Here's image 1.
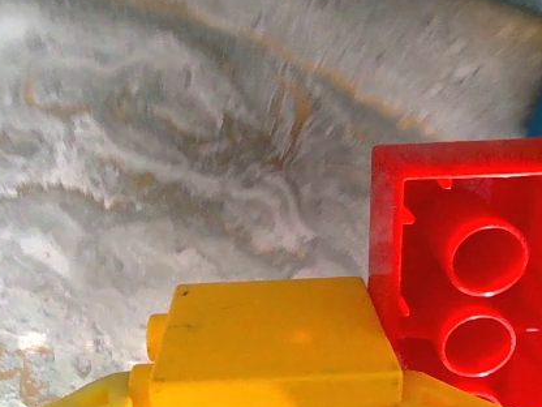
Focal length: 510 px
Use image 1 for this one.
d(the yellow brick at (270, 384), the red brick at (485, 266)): 4cm.
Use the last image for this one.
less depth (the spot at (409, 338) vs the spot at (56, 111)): The spot at (409, 338).
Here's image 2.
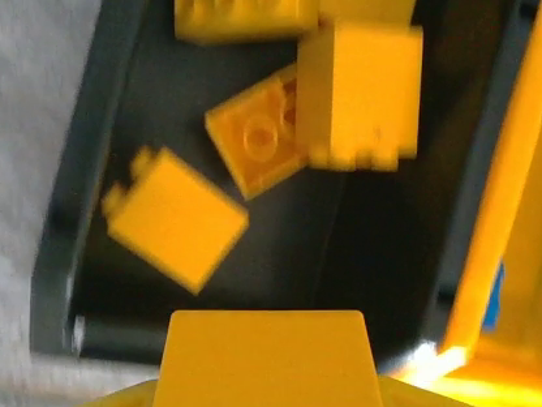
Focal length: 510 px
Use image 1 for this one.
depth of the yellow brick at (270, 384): 7cm.
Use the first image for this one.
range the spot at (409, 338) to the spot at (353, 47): 9cm.
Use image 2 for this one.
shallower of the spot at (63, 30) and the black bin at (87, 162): The black bin at (87, 162).
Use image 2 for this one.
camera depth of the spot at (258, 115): 19cm.
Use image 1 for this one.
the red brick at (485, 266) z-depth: 8cm.
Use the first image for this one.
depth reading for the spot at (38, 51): 14cm.
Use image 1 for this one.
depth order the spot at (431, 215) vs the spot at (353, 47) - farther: The spot at (353, 47).
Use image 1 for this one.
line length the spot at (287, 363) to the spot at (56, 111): 10cm.
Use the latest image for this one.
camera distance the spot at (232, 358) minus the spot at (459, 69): -9cm.
